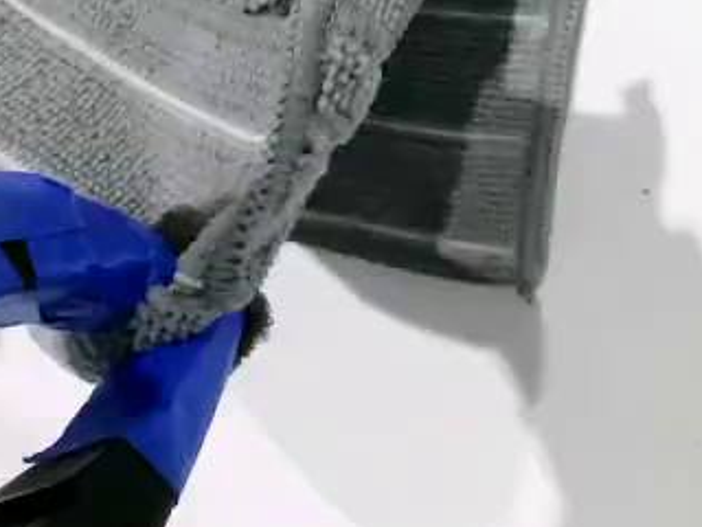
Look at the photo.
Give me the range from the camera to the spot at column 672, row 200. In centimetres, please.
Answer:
The camera is 20.1 centimetres from the spot at column 672, row 200.
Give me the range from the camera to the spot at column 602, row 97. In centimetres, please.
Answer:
The camera is 20.1 centimetres from the spot at column 602, row 97.
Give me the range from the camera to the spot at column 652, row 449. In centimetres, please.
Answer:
The camera is 21.9 centimetres from the spot at column 652, row 449.
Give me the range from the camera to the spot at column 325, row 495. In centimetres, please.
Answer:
The camera is 26.6 centimetres from the spot at column 325, row 495.
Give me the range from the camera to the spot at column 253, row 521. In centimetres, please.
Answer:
The camera is 28.1 centimetres from the spot at column 253, row 521.
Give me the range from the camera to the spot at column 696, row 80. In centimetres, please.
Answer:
The camera is 19.2 centimetres from the spot at column 696, row 80.
